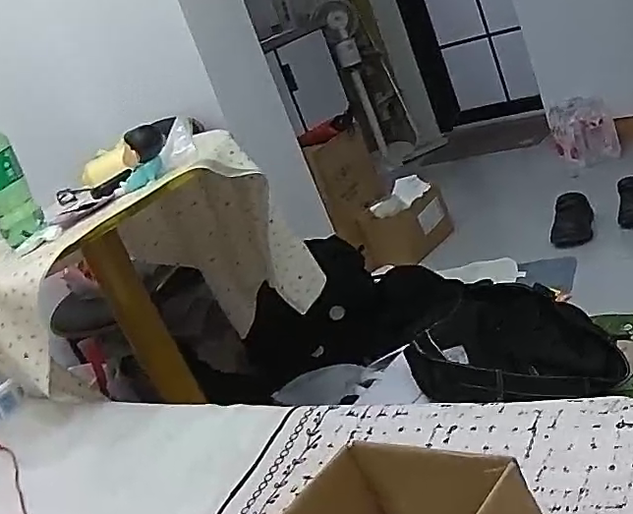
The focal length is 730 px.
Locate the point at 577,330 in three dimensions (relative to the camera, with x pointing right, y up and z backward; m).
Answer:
(0.485, -0.133, -1.305)

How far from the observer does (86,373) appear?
5.737 feet

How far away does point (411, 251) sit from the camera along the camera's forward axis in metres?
2.192

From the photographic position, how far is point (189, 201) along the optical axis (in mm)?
1511

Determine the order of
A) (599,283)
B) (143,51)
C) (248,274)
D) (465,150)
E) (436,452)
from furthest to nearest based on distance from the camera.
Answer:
1. (465,150)
2. (143,51)
3. (599,283)
4. (248,274)
5. (436,452)

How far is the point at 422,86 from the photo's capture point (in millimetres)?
3423

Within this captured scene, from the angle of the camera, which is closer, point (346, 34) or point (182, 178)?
point (182, 178)

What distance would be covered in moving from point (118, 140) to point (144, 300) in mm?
873

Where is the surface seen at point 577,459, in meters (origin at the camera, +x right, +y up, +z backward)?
(0.207, -0.161, -0.545)

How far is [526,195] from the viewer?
239.9cm

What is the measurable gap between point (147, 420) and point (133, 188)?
1.145ft

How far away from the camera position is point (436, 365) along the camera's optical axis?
4.083 ft

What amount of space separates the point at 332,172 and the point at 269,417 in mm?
1444

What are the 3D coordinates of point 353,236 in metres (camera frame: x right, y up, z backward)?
(0.111, 0.062, -2.238)

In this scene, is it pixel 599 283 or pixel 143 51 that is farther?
pixel 143 51

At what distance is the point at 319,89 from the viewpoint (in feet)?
10.244

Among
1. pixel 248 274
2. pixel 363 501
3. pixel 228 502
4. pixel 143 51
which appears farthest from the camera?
pixel 143 51

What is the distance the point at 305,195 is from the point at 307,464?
1.447 m

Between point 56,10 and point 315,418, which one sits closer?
point 315,418

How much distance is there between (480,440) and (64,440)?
27.13 inches

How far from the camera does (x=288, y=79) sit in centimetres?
294.9

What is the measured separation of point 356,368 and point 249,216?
18.72 inches

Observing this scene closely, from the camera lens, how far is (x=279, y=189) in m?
2.037
